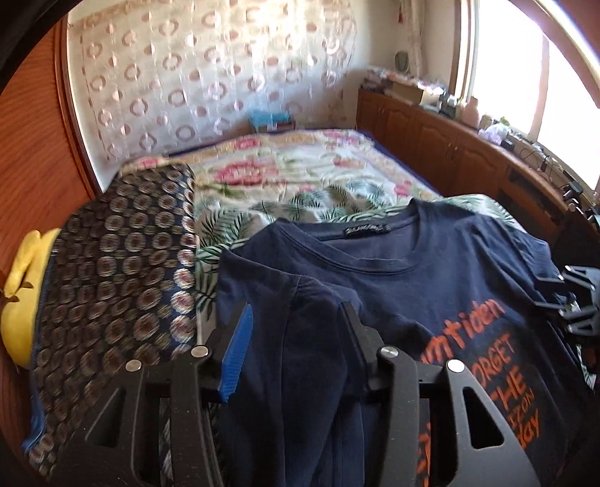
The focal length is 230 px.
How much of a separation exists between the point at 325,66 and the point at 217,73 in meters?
0.863

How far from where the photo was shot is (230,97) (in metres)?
1.441

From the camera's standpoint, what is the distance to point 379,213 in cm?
27.7

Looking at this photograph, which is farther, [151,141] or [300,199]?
[151,141]

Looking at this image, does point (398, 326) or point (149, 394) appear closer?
point (149, 394)

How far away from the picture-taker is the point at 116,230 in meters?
0.142

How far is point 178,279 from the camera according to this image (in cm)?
13.7

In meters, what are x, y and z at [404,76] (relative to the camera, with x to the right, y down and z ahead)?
(0.869, -1.376, 1.276)

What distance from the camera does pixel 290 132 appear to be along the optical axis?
46.33 inches

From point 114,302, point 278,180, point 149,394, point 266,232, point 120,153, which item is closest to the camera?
point 149,394

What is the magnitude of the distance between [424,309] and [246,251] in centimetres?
17.0

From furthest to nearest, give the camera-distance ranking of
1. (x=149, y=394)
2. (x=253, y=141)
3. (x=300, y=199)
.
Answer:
(x=253, y=141) → (x=300, y=199) → (x=149, y=394)

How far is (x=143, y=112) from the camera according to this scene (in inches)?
48.90

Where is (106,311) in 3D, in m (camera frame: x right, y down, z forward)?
(-0.117, 0.037, 0.106)

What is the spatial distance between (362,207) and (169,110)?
1623 mm

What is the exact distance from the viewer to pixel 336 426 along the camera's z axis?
4.80 inches

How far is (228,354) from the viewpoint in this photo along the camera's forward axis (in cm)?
7.5

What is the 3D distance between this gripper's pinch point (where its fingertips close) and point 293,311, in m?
0.045

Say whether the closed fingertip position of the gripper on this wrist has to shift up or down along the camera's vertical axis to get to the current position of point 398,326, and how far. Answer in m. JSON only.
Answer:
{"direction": "down", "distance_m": 0.027}

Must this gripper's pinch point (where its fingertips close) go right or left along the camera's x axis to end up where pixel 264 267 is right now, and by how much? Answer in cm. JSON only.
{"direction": "left", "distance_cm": 2.5}

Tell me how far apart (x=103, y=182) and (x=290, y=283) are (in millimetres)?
2172

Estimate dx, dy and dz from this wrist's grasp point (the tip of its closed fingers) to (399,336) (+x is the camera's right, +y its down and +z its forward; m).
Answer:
(0.085, 0.033, 0.032)

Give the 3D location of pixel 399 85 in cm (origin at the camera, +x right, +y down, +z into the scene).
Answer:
(79.2, -124.7, 127.9)

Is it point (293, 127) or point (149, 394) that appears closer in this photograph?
point (149, 394)

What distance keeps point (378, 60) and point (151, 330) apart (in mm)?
2384

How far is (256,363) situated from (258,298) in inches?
2.14

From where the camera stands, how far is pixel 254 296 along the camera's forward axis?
0.183 m
